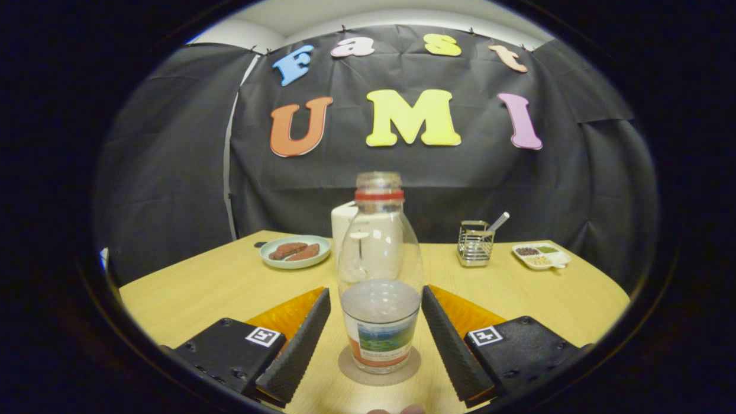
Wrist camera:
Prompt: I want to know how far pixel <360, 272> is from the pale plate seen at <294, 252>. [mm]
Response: 454 mm

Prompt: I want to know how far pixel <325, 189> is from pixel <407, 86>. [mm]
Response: 597 mm

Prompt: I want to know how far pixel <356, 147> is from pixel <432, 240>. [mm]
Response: 478 mm

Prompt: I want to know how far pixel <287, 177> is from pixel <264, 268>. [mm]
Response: 499 mm

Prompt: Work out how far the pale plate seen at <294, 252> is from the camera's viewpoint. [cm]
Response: 50.7 cm or so.

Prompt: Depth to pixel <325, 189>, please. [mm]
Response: 741 mm or so.

